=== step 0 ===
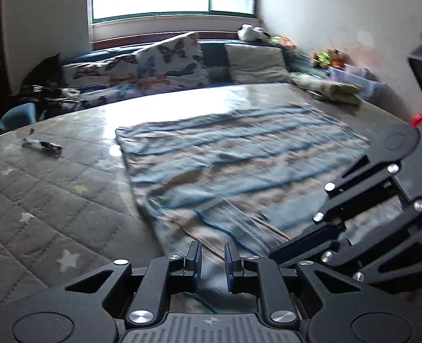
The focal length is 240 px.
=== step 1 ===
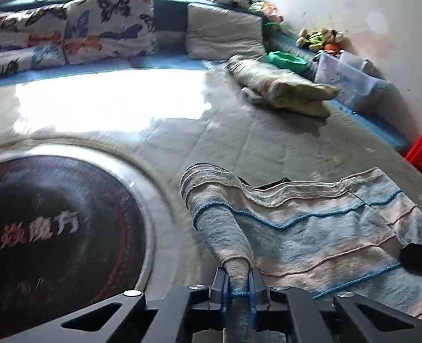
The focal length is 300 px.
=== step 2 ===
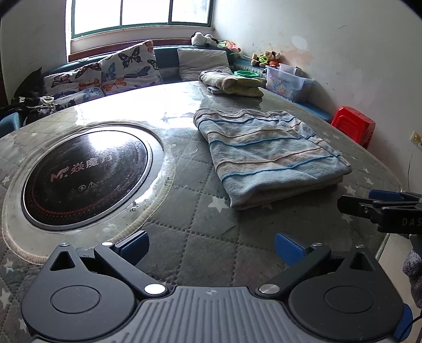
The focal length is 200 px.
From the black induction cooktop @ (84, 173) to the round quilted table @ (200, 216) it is 0.191m.
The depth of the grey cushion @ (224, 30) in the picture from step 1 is 1.932m.
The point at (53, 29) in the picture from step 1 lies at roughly 1.401m from the camera.
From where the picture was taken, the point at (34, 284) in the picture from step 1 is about 0.181m away.
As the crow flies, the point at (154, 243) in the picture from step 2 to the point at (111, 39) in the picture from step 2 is 2.724m.
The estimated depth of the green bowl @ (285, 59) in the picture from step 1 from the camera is 1.830m.
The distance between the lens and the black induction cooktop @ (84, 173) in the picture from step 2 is 0.251m.
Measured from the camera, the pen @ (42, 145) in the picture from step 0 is 0.361m away.
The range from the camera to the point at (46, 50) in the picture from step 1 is 1.370m.
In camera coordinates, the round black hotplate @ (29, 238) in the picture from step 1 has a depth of 0.211m.
